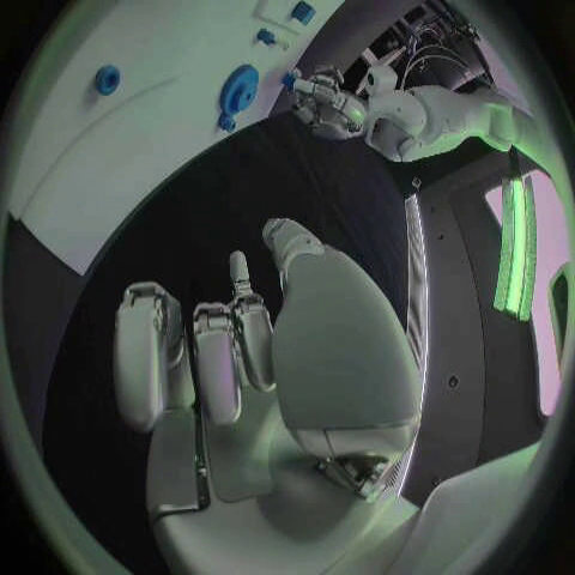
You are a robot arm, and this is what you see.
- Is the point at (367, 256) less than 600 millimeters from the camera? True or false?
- False
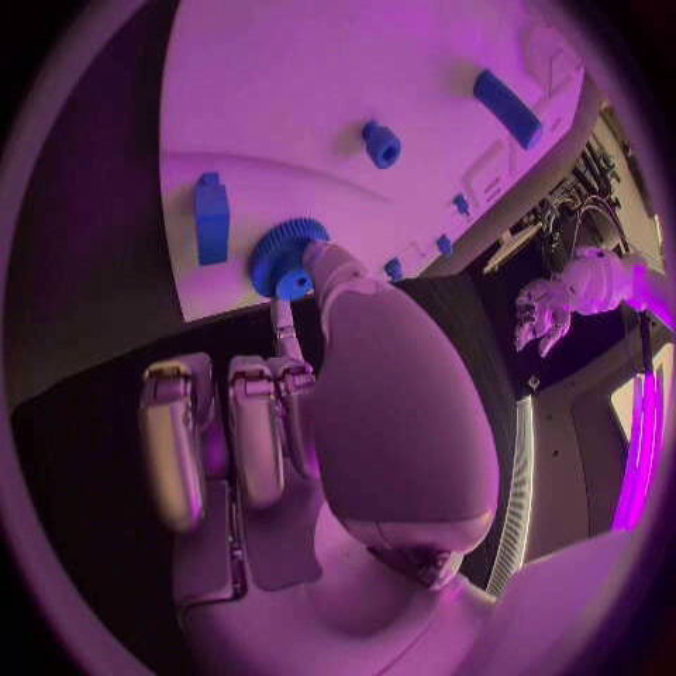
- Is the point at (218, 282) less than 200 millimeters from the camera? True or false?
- True
